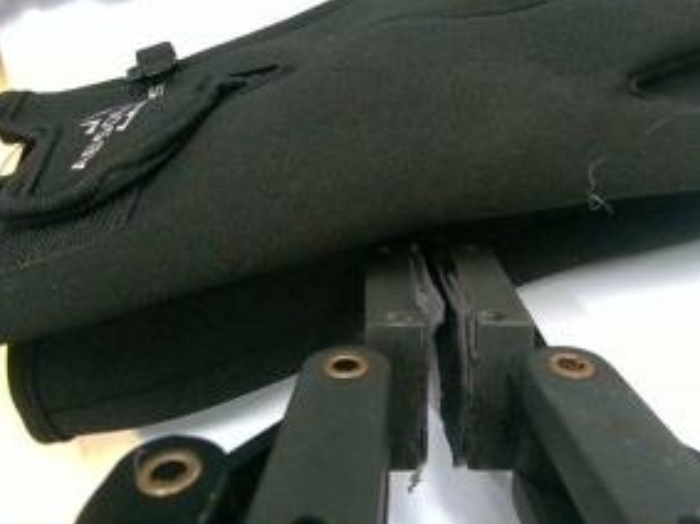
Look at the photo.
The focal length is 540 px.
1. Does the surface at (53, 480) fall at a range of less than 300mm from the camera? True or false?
True.
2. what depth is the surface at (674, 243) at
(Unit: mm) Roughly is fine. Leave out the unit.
100
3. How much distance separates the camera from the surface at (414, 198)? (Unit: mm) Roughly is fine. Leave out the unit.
87
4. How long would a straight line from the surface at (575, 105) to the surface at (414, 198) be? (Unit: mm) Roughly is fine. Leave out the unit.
33
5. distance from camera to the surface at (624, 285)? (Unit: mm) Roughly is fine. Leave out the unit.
98
